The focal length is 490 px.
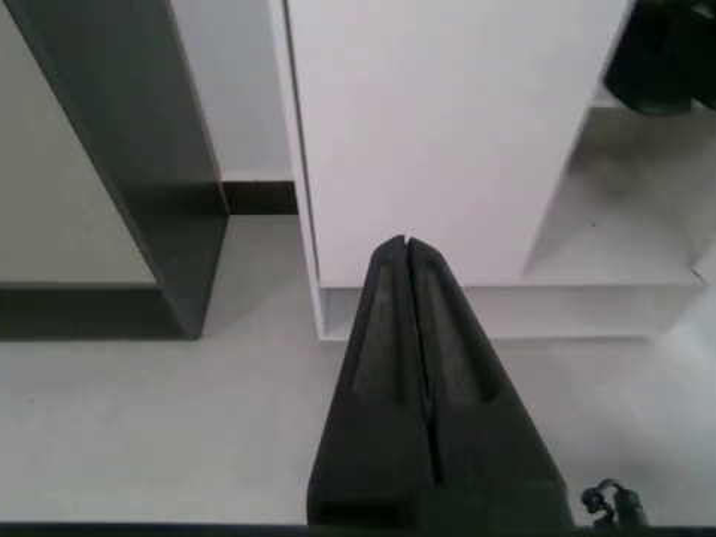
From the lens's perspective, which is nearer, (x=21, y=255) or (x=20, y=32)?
(x=20, y=32)

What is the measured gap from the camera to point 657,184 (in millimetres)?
624

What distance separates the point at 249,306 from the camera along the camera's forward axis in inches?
26.98

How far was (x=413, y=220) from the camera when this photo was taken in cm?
47.8

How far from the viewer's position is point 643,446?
55.4cm

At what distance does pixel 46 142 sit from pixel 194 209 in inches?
9.70

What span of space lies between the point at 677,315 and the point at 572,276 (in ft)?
0.538

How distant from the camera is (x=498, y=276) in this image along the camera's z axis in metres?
0.544

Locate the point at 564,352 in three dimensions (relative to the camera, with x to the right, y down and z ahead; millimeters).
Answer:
(270, 110, 628)

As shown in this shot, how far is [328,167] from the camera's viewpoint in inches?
16.87

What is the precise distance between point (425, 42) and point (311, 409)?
0.423 m

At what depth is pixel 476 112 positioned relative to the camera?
1.277ft

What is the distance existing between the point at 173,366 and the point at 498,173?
46.1 cm

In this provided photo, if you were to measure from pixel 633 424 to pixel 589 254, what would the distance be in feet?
0.692

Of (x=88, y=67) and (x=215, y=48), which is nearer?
(x=88, y=67)

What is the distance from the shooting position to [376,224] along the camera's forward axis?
0.481m

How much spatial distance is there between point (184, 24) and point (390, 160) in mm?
347

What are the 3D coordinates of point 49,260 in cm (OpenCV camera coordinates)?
(-32.6, -0.9, 51.8)

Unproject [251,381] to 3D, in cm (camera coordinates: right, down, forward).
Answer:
(-13.4, 14.2, 61.4)

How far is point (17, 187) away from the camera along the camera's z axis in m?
0.443

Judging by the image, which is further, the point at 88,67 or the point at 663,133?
the point at 663,133
